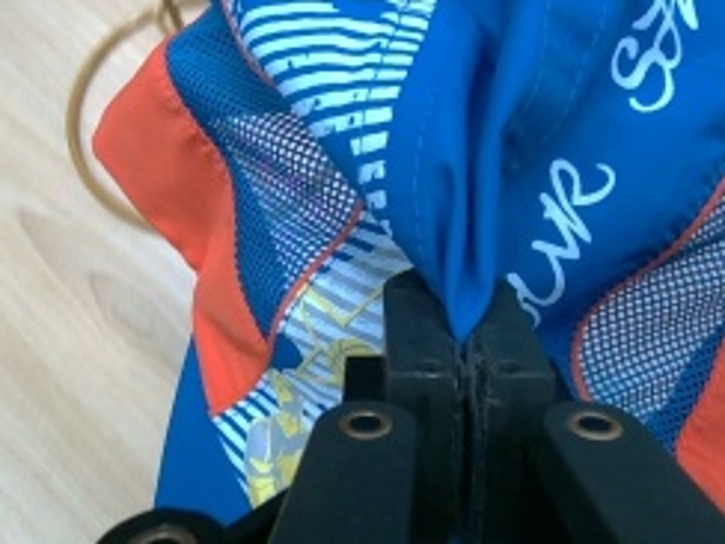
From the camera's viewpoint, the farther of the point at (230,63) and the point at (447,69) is the point at (230,63).
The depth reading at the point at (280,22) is 10.7cm.
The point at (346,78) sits 10.0cm from the camera.
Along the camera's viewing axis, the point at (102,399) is 31.2cm out.
